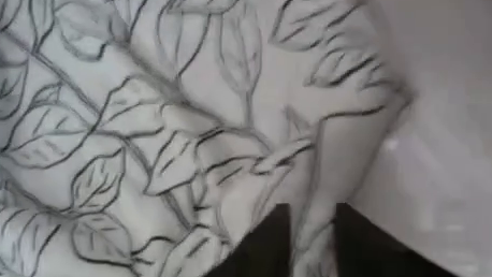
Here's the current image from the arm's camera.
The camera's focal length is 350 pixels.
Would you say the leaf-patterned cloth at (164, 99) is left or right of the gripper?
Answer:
Left!
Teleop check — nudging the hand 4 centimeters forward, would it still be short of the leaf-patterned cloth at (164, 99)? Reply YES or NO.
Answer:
YES
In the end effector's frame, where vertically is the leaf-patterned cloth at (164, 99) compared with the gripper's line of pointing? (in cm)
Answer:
Roughly 2.3 centimeters up.
